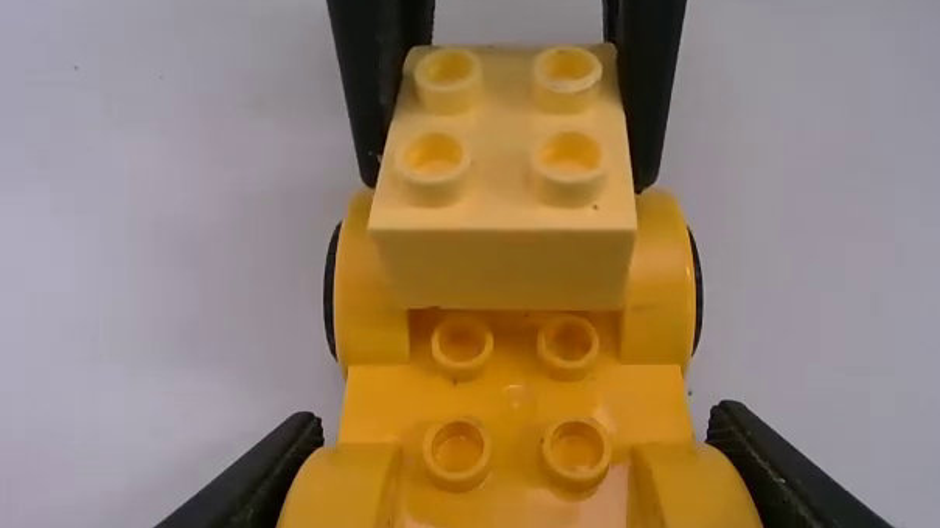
The horizontal and vertical correction to target the paler yellow block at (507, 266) is 0.0 inches to the left and 1.4 inches up.
